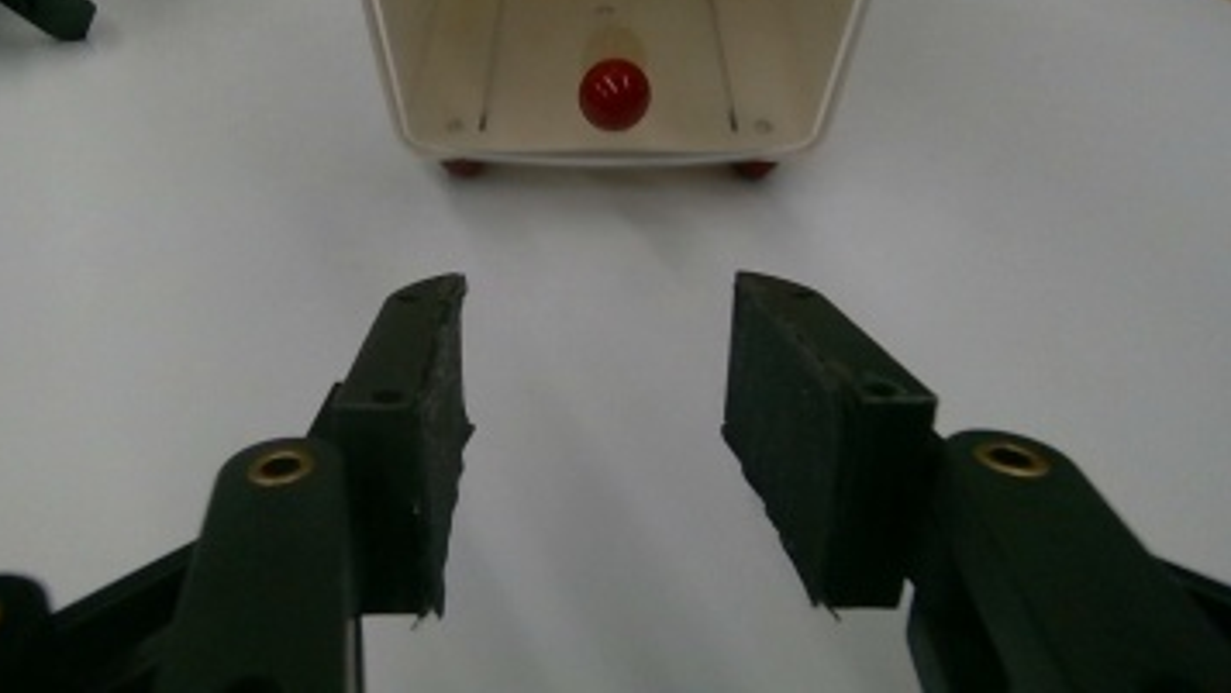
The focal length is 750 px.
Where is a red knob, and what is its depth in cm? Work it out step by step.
Location: (615, 91)
Endpoints: (577, 94), (649, 94)
Apparent span = 649 - 577 = 72 px
Physical span ≈ 1.9 cm
Distance = focal length · physical span / apparent span = 750 · 1.9 / 72 = 19.8 cm
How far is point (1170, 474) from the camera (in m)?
0.18
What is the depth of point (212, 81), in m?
0.28
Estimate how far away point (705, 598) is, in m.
0.16
